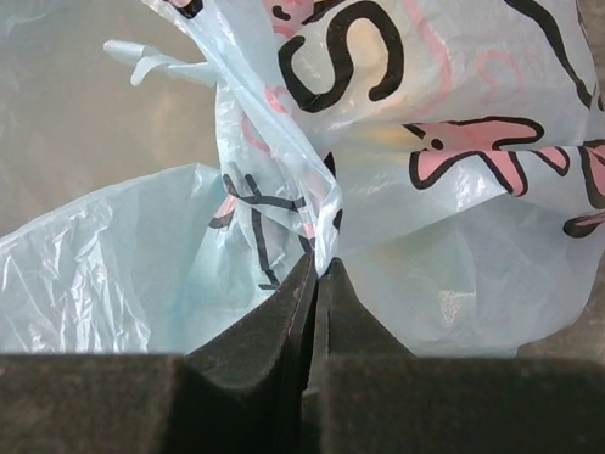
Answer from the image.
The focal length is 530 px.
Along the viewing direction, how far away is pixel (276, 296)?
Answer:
Maybe 11.1 cm.
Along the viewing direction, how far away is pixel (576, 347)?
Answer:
Maybe 25.6 cm.
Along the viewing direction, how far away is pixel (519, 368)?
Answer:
Maybe 3.2 cm.
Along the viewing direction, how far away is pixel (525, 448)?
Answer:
Maybe 2.9 cm.
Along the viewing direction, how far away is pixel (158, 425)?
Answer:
Maybe 3.3 cm.
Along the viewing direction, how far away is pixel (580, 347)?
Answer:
Maybe 25.6 cm.
